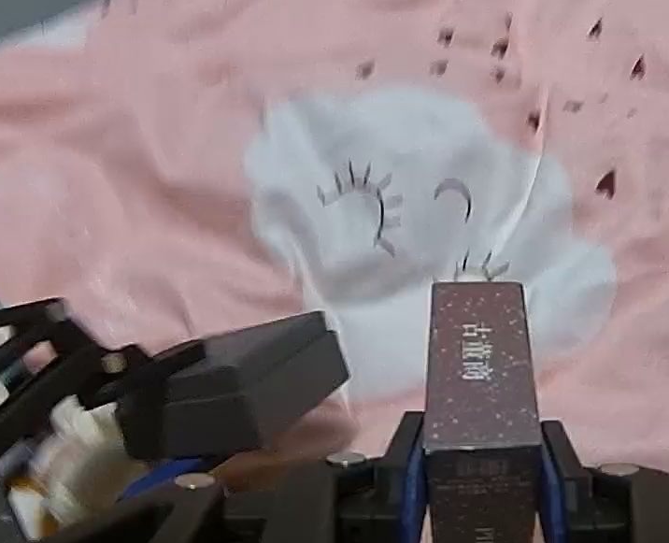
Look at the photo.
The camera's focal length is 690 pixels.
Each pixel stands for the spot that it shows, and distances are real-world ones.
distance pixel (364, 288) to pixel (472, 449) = 280mm.
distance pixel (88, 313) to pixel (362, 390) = 170mm.
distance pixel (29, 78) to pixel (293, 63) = 245mm.
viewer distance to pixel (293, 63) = 477mm.
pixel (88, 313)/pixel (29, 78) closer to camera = Pixel (88, 313).
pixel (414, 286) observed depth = 384mm.
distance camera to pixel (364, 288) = 389mm.
